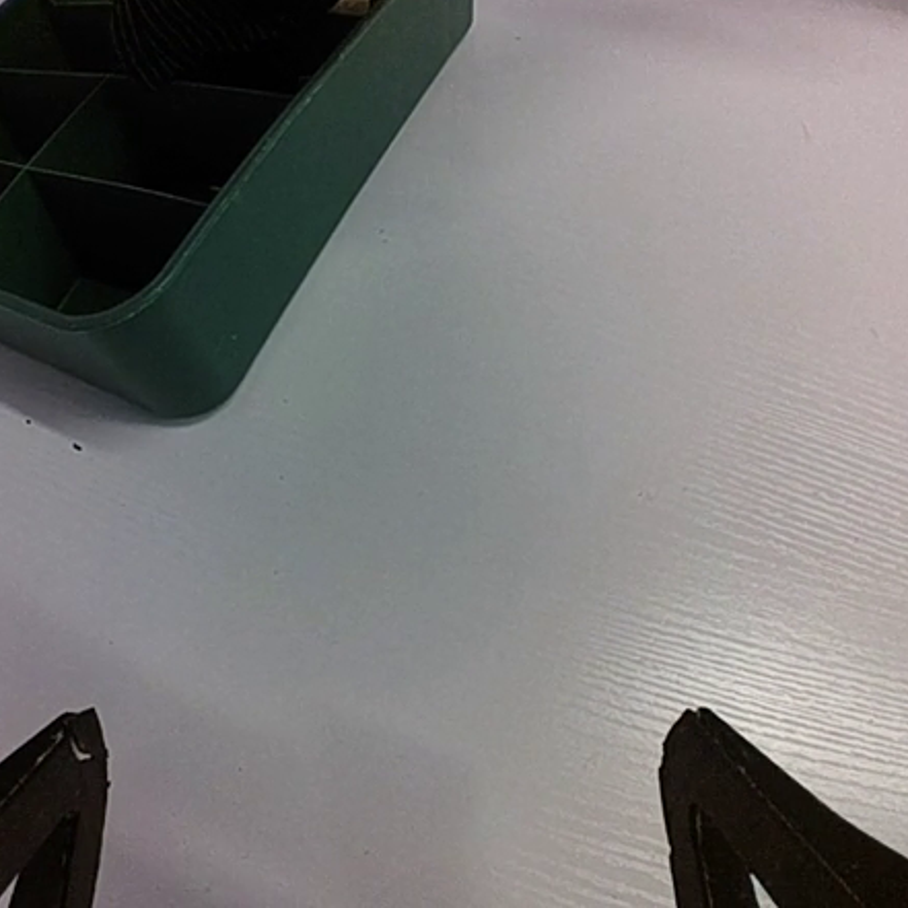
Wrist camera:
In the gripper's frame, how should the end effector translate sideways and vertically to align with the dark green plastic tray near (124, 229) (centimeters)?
Left: 10.7cm, up: 3.7cm.
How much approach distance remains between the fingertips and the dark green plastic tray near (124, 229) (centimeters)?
20.9cm.
